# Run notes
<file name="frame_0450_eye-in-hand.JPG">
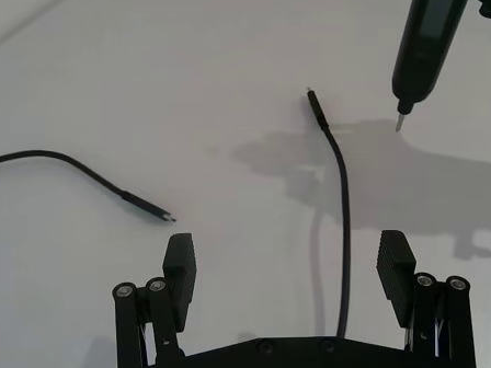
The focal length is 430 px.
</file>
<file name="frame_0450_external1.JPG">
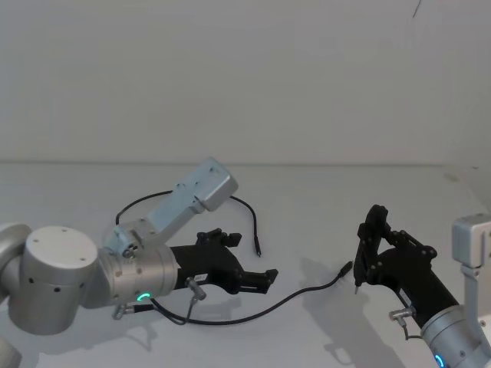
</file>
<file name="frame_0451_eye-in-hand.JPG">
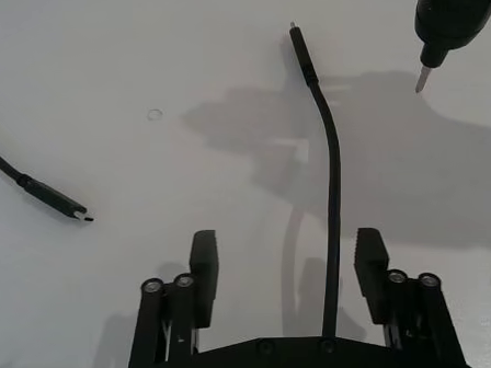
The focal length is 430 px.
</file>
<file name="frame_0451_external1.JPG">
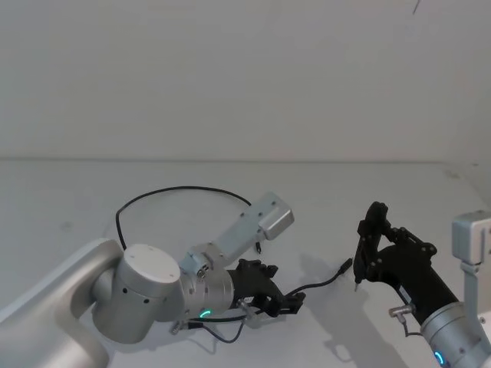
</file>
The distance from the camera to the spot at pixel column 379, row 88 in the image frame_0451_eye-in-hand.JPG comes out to 26.1 cm.
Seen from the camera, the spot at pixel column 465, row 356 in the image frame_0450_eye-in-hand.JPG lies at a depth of 11.9 cm.
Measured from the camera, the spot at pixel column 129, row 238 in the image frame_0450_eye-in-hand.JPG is 30.7 cm away.
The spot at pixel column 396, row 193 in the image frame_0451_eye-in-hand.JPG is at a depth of 22.3 cm.
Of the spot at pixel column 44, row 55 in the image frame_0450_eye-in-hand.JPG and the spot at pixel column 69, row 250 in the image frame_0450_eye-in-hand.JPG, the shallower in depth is the spot at pixel column 69, row 250 in the image frame_0450_eye-in-hand.JPG.
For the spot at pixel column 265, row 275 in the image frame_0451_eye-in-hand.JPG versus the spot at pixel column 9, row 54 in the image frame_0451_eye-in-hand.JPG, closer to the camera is the spot at pixel column 265, row 275 in the image frame_0451_eye-in-hand.JPG.
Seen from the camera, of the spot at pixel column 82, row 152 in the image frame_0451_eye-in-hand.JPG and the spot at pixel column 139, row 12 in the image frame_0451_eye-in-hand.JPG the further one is the spot at pixel column 139, row 12 in the image frame_0451_eye-in-hand.JPG.
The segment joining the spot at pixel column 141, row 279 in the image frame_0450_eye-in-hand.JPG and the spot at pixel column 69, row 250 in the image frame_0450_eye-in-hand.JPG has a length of 5.7 cm.
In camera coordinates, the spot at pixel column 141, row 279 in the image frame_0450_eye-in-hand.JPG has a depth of 28.7 cm.
